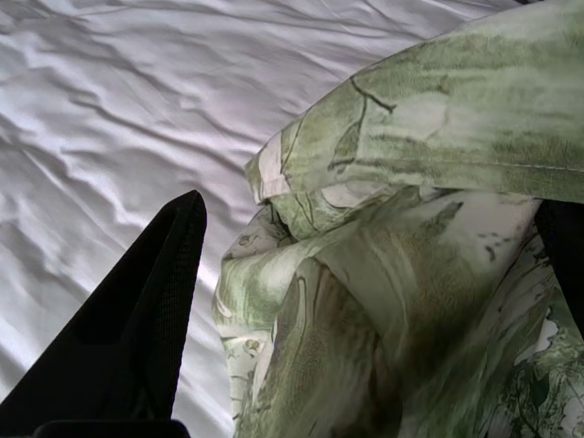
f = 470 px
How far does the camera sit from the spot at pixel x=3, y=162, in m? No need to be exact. Roughly 0.41 m
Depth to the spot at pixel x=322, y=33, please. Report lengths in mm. Roughly 512 mm
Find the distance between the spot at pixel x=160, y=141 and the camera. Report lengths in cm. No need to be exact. Roughly 43 cm
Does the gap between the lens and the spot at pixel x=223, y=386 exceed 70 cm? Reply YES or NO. NO
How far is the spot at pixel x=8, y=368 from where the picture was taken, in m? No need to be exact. Roughly 0.33 m
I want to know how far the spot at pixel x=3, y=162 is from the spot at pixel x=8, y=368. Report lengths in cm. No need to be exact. Roughly 18 cm
